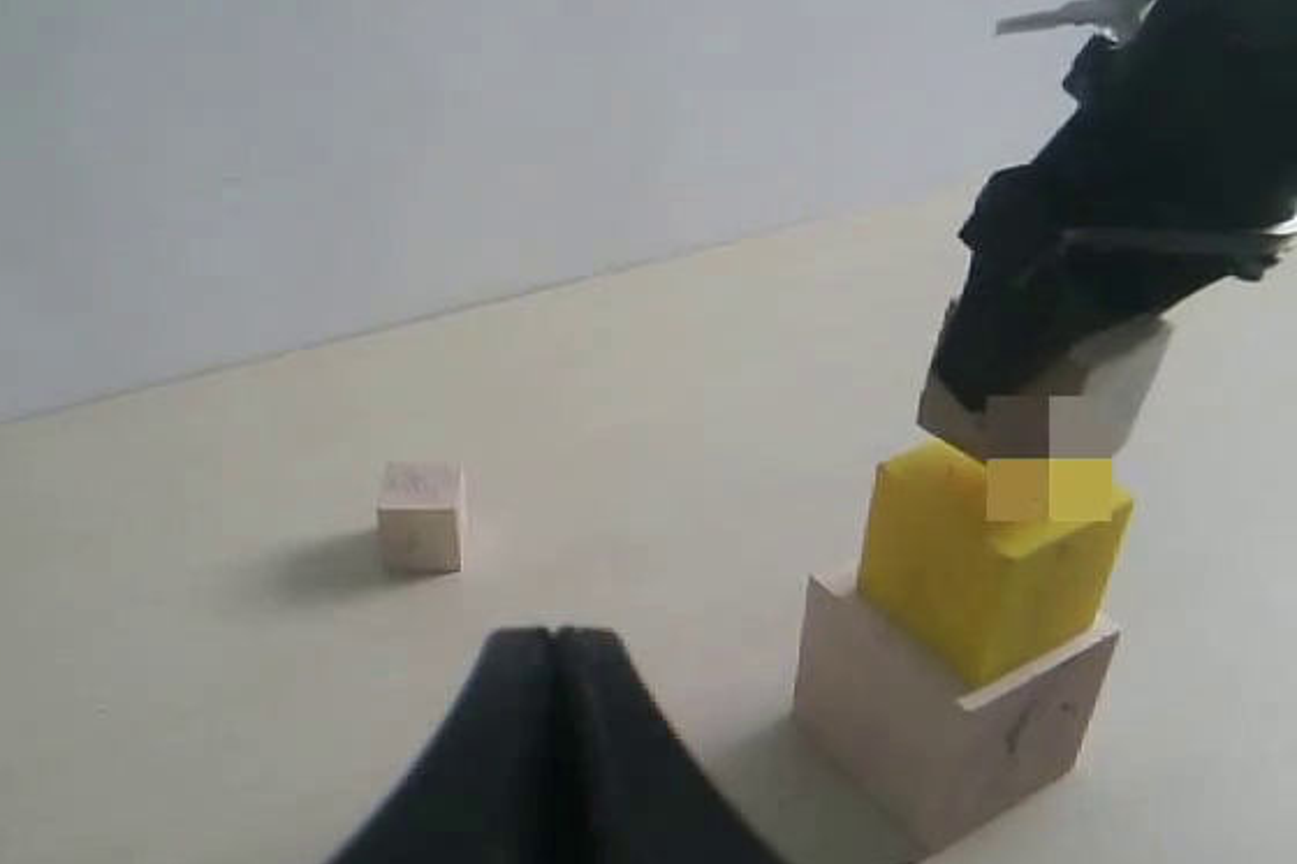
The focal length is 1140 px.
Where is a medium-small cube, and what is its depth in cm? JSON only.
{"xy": [424, 494], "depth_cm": 56.0}
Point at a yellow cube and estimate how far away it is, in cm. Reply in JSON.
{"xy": [990, 594], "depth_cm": 37.5}
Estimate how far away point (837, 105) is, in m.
0.854
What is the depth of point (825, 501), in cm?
61.1
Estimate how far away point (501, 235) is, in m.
0.780
